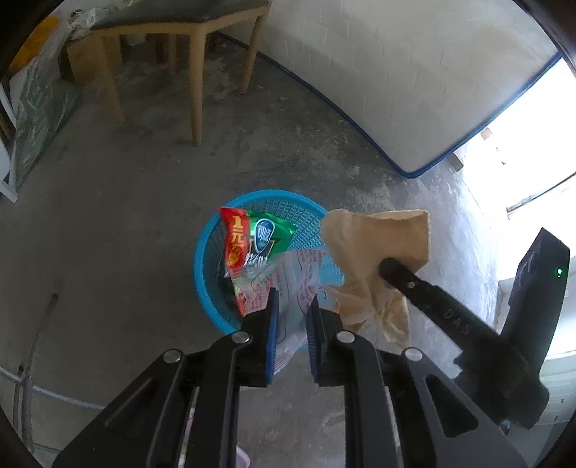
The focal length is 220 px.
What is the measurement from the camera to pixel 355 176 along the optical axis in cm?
71.4

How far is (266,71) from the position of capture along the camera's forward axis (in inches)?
30.43

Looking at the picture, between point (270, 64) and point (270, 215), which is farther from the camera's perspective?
point (270, 64)

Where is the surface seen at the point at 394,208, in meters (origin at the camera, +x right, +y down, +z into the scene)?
(0.384, -0.120, 0.729)

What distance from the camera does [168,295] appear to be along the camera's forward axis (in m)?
0.46

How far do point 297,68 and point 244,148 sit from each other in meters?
0.53

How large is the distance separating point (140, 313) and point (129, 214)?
0.26m

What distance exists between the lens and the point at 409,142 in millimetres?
686

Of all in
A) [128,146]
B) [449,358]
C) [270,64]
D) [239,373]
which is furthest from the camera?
[270,64]

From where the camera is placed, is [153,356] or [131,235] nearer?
[153,356]

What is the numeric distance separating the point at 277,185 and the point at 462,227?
94.9 centimetres

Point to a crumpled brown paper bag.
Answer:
(374, 238)

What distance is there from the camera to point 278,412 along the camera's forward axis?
0.45 meters

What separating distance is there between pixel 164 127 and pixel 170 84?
0.27 metres

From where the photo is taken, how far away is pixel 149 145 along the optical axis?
1.771ft

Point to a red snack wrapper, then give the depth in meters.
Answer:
(236, 241), 0.312 meters

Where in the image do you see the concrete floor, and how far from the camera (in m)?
(108, 223), 0.451 m

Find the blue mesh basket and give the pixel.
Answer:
(205, 273)

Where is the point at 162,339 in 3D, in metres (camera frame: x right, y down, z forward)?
(-0.297, 0.231, 0.429)

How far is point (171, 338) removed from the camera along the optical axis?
43.6 cm

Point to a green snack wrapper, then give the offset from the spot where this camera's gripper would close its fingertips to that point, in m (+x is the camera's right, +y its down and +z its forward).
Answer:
(268, 235), offset (-0.033, -0.045, 0.246)

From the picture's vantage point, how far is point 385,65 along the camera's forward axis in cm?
52.9
